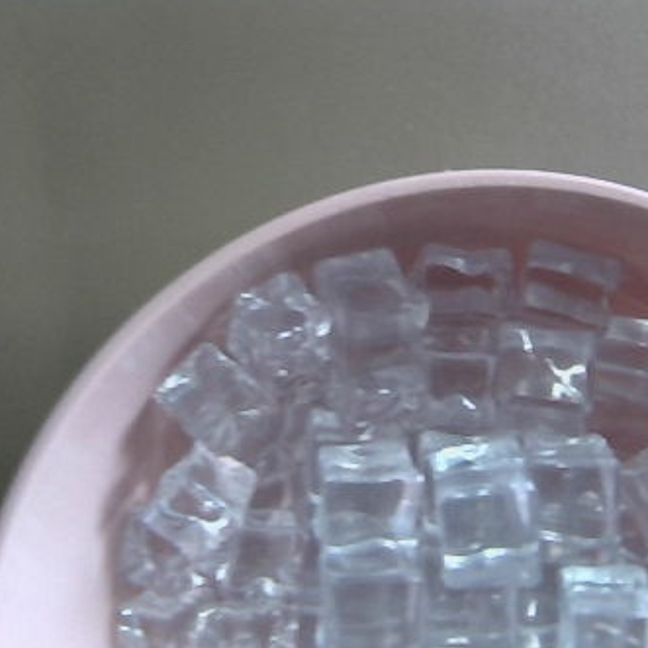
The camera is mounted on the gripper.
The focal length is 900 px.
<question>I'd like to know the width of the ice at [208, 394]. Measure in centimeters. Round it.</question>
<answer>Close to 3cm.</answer>
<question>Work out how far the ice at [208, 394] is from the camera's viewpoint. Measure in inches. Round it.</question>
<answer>That's 9in.</answer>
